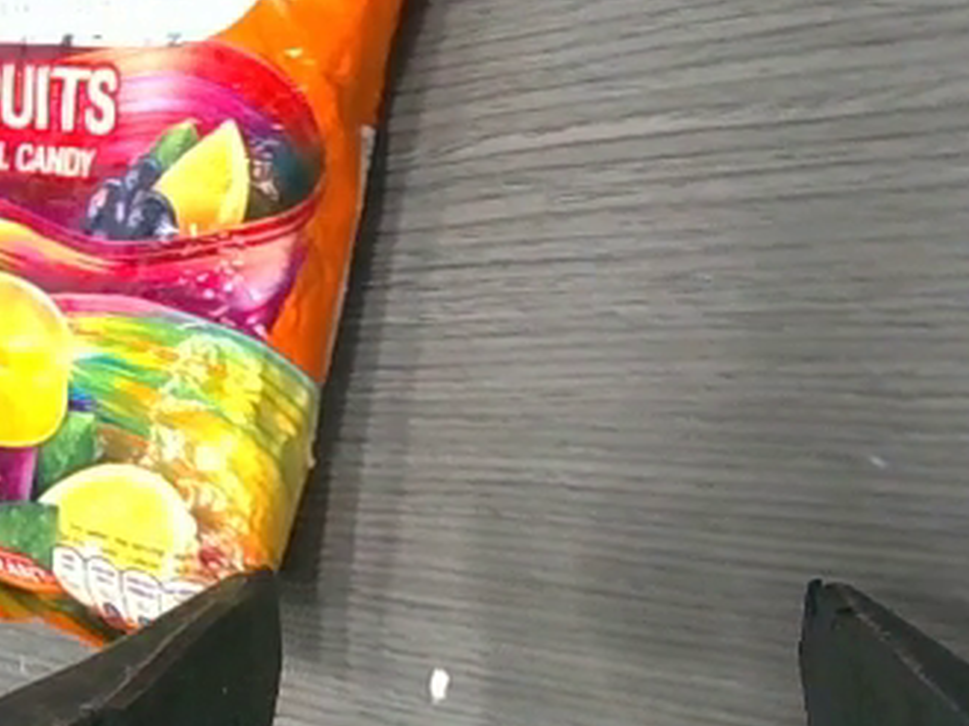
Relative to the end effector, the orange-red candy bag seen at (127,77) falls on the left.
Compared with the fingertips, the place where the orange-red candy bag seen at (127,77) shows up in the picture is higher.
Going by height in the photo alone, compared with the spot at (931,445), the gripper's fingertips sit lower.
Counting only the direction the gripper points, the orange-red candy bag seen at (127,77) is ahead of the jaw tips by 86 millimetres.
